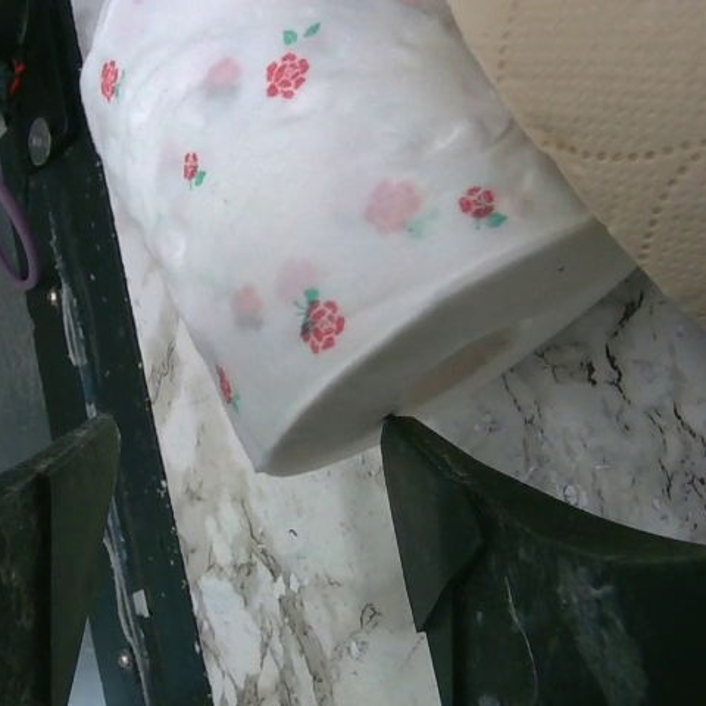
<question>Sorting the tan roll at 628,88 and the white roll at 366,243 by pixel x in descending order, which comes first, the white roll at 366,243 or the tan roll at 628,88?</question>
<answer>the tan roll</answer>
<question>Sweeping across the image from its left edge, which of the white roll at 366,243 or the tan roll at 628,88 would the gripper draw level with first?</question>
<answer>the white roll</answer>
